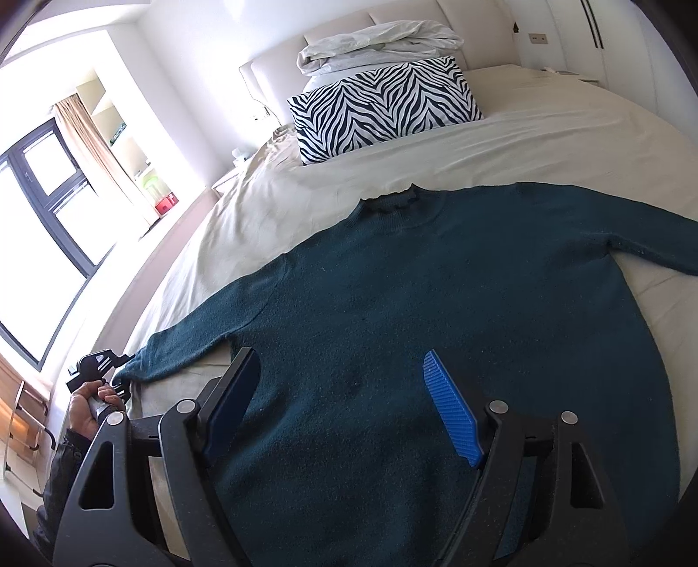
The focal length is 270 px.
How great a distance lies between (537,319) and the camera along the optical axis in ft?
0.61

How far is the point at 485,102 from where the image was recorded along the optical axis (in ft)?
2.11

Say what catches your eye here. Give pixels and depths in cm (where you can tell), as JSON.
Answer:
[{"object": "zebra-striped pillow", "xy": [384, 109], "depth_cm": 66.8}, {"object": "crumpled white duvet", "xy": [374, 45]}, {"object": "beige bed", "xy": [545, 130], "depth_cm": 38.9}, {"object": "dark teal sweater", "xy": [436, 305], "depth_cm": 25.0}]

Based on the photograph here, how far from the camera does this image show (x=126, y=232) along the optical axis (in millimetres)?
1848

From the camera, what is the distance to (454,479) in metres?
0.14

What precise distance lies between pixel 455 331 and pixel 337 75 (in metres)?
0.93

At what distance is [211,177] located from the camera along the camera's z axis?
1837 mm

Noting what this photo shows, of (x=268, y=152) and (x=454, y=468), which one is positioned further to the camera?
(x=268, y=152)

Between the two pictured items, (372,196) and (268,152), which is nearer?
(372,196)

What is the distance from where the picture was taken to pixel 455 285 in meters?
0.25

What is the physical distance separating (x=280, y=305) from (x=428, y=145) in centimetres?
48.3

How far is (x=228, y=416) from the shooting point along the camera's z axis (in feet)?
0.24

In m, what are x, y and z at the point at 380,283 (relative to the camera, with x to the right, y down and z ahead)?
(0.043, 0.005, 0.302)

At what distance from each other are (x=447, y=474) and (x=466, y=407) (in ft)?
0.45

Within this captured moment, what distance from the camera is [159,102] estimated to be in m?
1.33

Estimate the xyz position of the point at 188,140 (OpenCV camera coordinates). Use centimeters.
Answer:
(-118.6, -106.7, 162.5)

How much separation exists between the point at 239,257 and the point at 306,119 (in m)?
0.54

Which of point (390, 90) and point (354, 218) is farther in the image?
point (390, 90)
